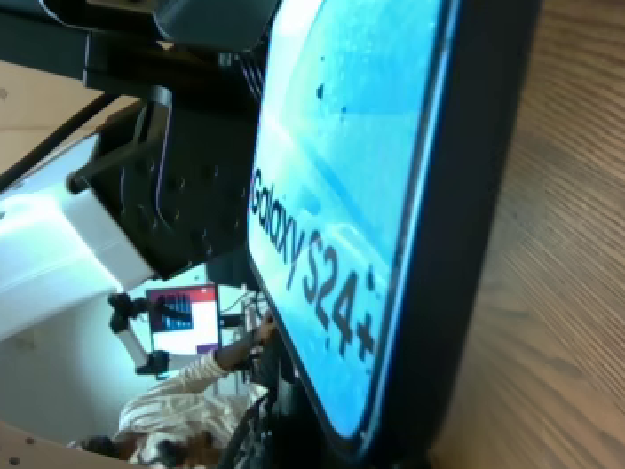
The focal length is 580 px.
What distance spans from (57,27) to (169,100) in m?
0.045

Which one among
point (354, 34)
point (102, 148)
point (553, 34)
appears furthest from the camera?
point (553, 34)

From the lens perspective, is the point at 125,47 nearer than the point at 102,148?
Yes

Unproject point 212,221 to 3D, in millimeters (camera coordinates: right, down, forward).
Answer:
(-40, -5, 229)

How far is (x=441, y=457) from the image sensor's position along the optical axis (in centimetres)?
41.8

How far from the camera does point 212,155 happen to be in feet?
0.704

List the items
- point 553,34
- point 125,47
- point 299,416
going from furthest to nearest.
point 553,34 > point 125,47 > point 299,416

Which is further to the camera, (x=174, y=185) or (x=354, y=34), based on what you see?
(x=174, y=185)

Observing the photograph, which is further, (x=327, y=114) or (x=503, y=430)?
(x=503, y=430)

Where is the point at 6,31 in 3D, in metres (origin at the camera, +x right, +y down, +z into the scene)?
(-0.106, -0.070, 0.197)

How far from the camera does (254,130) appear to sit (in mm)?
212

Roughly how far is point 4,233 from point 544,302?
0.808 ft

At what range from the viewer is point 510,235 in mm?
312

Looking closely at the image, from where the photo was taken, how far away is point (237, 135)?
212 millimetres

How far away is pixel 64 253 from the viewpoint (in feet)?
0.774

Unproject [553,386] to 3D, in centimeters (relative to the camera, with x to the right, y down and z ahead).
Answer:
(11.7, 7.4, 27.9)

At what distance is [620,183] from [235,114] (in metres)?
0.154

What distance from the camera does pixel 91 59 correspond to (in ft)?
0.663

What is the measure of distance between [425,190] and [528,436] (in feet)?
0.975

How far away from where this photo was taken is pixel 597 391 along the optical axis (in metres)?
0.249

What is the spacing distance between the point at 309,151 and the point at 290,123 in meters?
0.013

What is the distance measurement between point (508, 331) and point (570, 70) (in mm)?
141

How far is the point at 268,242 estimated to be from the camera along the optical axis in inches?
3.75
